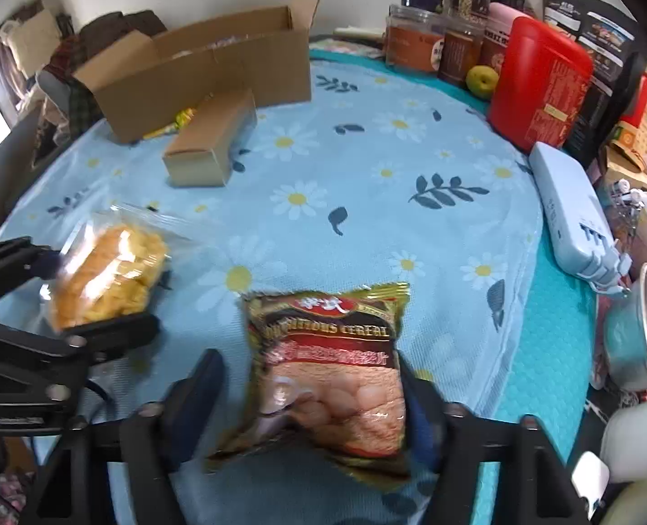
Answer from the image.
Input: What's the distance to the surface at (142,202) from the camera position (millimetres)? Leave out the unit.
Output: 192
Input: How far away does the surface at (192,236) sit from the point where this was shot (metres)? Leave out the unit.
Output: 0.17
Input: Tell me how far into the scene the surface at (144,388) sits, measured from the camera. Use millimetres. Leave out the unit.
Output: 118
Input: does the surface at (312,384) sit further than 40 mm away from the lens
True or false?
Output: True
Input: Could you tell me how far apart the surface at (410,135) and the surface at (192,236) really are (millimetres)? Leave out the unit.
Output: 203
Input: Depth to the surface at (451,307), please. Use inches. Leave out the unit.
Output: 5
